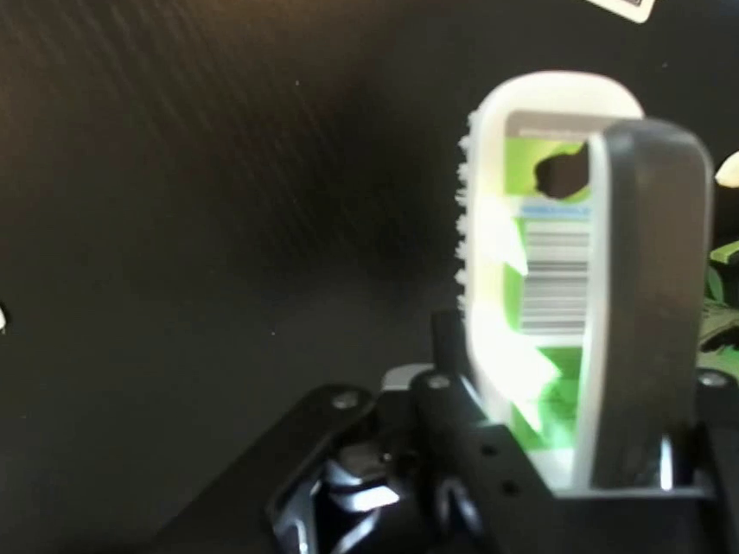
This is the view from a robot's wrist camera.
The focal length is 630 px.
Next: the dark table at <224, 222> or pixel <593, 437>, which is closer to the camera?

pixel <593, 437>

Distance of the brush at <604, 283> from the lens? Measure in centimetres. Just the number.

10.6

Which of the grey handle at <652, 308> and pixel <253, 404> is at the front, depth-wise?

grey handle at <652, 308>

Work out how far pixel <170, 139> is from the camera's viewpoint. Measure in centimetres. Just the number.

20.7

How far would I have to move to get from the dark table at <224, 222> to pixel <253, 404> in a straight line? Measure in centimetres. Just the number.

6.6

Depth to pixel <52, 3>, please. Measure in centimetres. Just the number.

19.4

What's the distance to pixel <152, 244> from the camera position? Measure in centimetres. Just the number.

21.4

